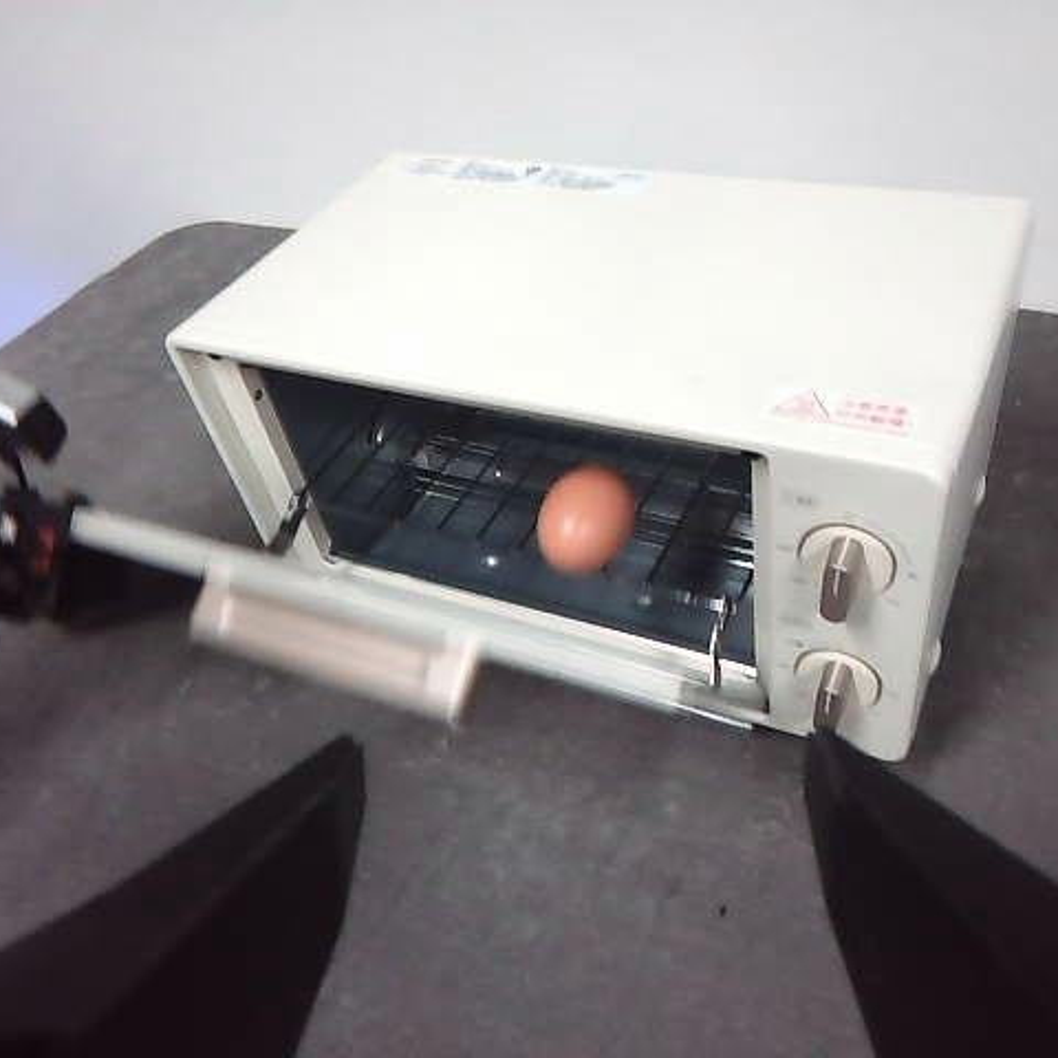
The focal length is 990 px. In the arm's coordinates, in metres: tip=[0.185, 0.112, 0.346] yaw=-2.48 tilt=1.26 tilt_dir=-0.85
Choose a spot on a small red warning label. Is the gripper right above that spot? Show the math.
Small red warning label: at (840, 415)
Where the gripper would land: below the image
Error right in the image ≈ 0.076 m
Error up in the image ≈ 0.232 m
Image right, in the arm's axes = (cos(yaw), sin(yaw)) = (cos(-2.48), sin(-2.48)) = (-0.789, -0.614)
Image up, in the arm's axes = (-sin(yaw), cos(yaw)) = (0.614, -0.789)
Move = error right × image right + error up × image up = 0.076 × (-0.789, -0.614) + 0.232 × (0.614, -0.789) = (0.082, -0.230) m
Goal = tip + move = (0.185, 0.112) + (0.082, -0.230) = (0.267, -0.118) m
Distance to move = √(0.082² + (-0.230)²) = 0.244 m
Lined up (within 0.02 m)? 0.244 ≥ 0.02, so no
